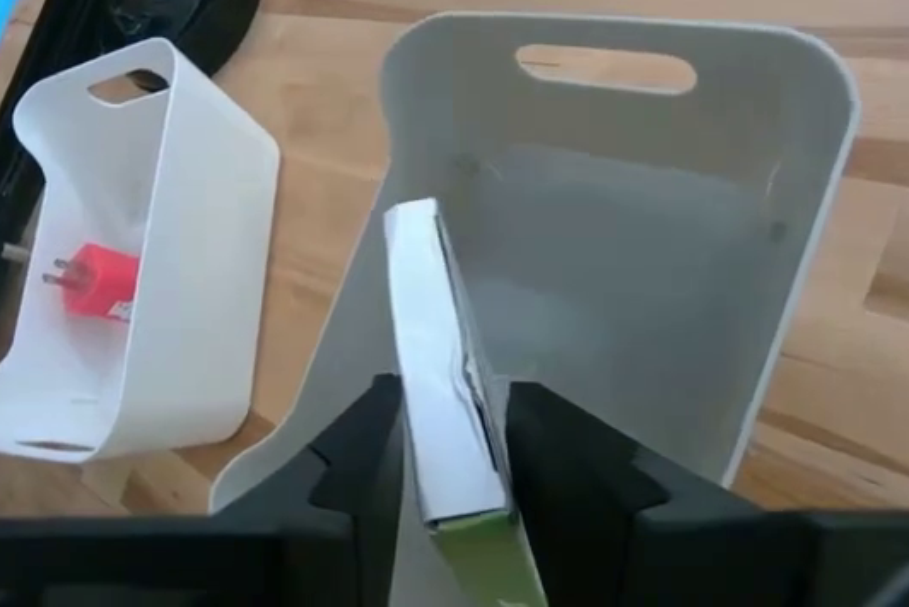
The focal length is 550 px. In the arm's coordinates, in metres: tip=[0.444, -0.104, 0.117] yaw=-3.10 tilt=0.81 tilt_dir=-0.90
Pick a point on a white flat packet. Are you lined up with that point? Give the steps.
White flat packet: at (434, 361)
Going straight down, the gripper lands at: (460, 395)
Offset right in the image ≈ 0.001 m
Offset up in the image ≈ 0.005 m
Image right, in the arm's axes = (cos(yaw), sin(yaw)) = (cos(-3.10), sin(-3.10)) = (-0.999, -0.042)
Image up, in the arm's axes = (-sin(yaw), cos(yaw)) = (0.042, -0.999)
Move = offset right × image right + offset up × image up = 0.001 × (-0.999, -0.042) + 0.005 × (0.042, -0.999) = (-0.001, -0.005) m
New position = tip + move = (0.444, -0.104) + (-0.001, -0.005) = (0.443, -0.109) m
Distance to move = √((-0.001)² + (-0.005)²) = 0.005 m
Lined up (within 0.02 m)? 0.005 < 0.02, so yes
